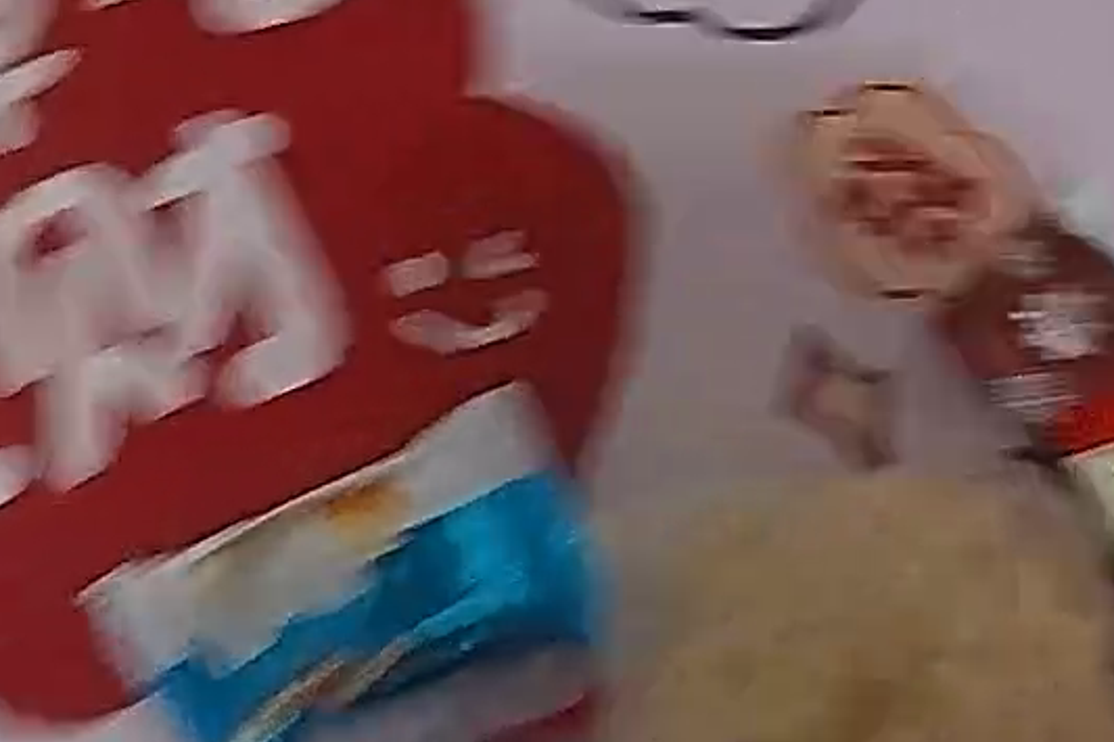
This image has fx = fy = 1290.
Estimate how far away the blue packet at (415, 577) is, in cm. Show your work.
Real size ~ 7.7 cm
Edges: (161, 702), (576, 499)
Apparent size = sqrt((576 - 161)**2 + (702 - 499)**2) = 462 px
Distance from the camera = focal length * real size / apparent size = 1290 * 7.7 / 462 = 21.5 cm
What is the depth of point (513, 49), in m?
0.267
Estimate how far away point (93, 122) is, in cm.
27.1
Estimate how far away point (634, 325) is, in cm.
23.9
